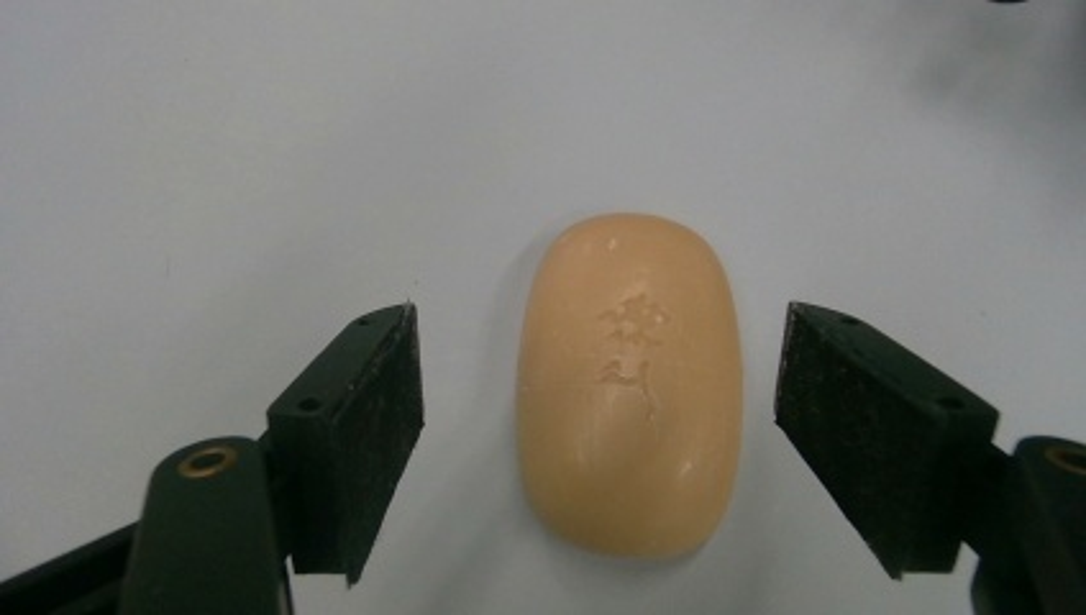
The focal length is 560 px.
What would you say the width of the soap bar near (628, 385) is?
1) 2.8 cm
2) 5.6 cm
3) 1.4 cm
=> 2) 5.6 cm
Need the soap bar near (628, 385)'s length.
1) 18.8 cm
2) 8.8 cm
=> 2) 8.8 cm
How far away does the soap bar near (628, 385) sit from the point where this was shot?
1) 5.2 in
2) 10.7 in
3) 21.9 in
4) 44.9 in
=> 1) 5.2 in
